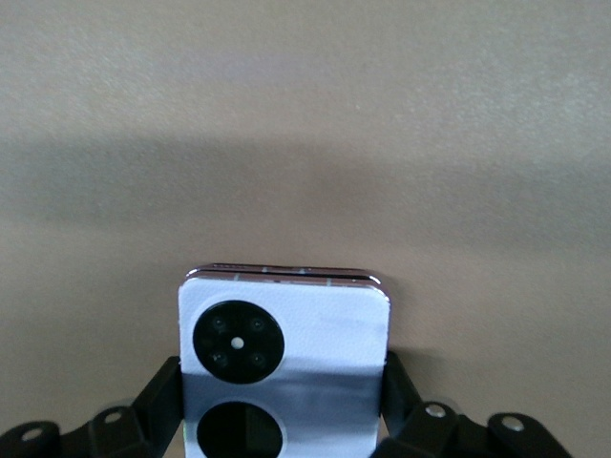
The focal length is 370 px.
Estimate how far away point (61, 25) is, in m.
0.12
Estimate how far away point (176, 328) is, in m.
0.14
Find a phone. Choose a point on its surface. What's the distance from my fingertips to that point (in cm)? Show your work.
Where the fingertips would meet: pixel (283, 364), depth ~ 16.4 cm
Phone: pixel (283, 343), depth ~ 12.2 cm
Ahead = object depth - fingertip depth = 12.2 - 16.4 = -4.2 cm
Right of the fingertips ~ 0.3 cm
Down from the fingertips ~ -2.2 cm
Total distance = sqrt(ahead**2 + right**2 + down**2) = sqrt((-4.2)**2 + 0.3**2 + (-2.2)**2) = 4.8 cm
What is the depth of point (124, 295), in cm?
14.0
